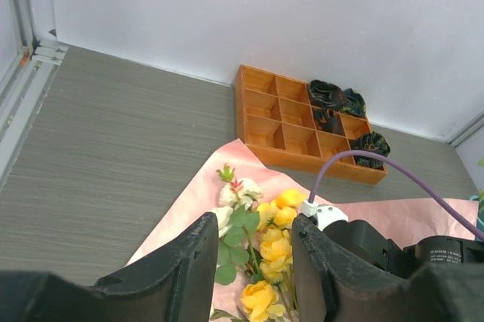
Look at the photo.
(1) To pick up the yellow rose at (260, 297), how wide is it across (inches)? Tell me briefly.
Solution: Close to 2.1 inches.
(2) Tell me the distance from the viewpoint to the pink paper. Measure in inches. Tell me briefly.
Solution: About 18.7 inches.
